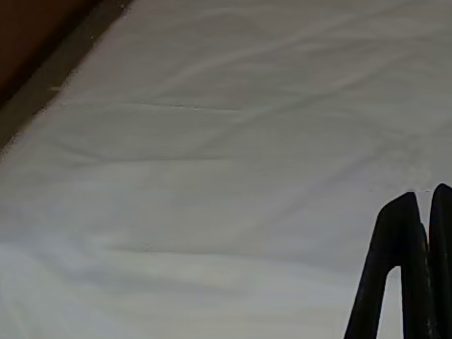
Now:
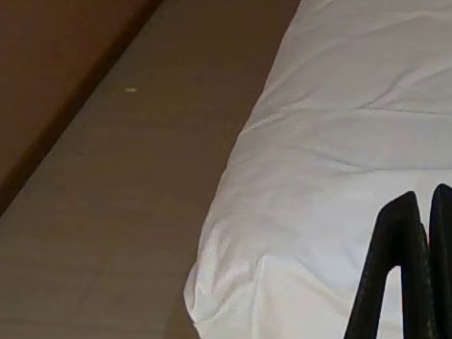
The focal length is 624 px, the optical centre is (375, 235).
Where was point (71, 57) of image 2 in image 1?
out of view
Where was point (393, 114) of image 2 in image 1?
[154, 108]
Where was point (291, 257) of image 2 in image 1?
[16, 245]
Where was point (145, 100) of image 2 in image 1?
hidden
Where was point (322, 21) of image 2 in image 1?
[134, 18]
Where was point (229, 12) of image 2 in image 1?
hidden
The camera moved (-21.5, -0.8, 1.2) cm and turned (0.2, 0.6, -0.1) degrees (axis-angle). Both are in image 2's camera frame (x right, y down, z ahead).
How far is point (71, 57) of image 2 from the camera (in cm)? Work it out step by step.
Match in image 1: out of view, so can't triangulate
Depth ≈ 142.5 cm
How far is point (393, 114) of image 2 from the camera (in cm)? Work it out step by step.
Match in image 1: (154, 108)
Lens distortion: small
With the camera's turn undone = (154, 108) rotated by (-0.2, -0.6, 0.1) degrees = (147, 109)
Shift in x = 147 − 393 = -246 px
Pixels from centre = 147 − 375 = -228 px
Depth = (focal length × move right − pixels from centre × move ahead) ÷ shift = (624 × (-21.5) − (-228) × 1.2) ÷ (-246) = (-13416 − (-273.6)) ÷ (-246) = -13142.4 ÷ (-246) = 53.4 cm
